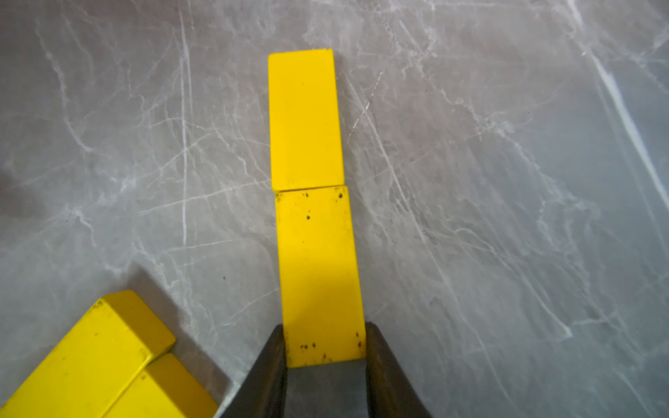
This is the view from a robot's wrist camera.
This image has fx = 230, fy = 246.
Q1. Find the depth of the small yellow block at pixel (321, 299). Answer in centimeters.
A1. 8.9 cm

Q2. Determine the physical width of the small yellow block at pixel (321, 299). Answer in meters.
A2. 0.030 m

